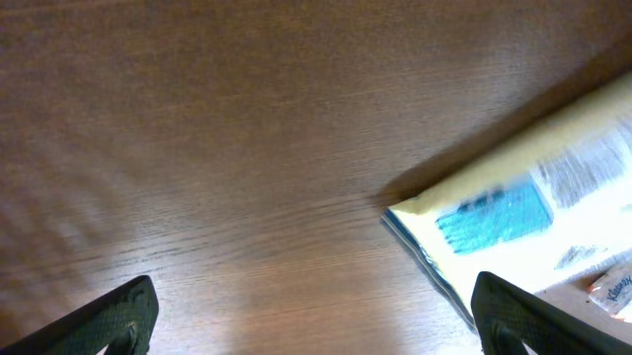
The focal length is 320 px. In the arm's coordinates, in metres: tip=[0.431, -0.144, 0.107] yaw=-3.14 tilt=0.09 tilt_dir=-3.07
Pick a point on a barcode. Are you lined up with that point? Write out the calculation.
Barcode: at (576, 173)
Going straight down, the gripper lands at: (300, 153)
Error right in the image: about 0.155 m
Error up in the image: about -0.002 m
Image right, in the arm's axes = (cos(yaw), sin(yaw)) = (cos(-3.14), sin(-3.14)) = (-1.000, -0.002)
Image up, in the arm's axes = (-sin(yaw), cos(yaw)) = (0.002, -1.000)
Move = error right * image right + error up * image up = 0.155 * (-1.000, -0.002) + (-0.002) * (0.002, -1.000) = (-0.155, 0.002) m
New position = tip + move = (0.431, -0.144) + (-0.155, 0.002) = (0.276, -0.142) m
Distance to move = sqrt((-0.155)^2 + 0.002^2) = 0.155 m
Lined up (within 0.02 m)? 0.155 >= 0.02, so no
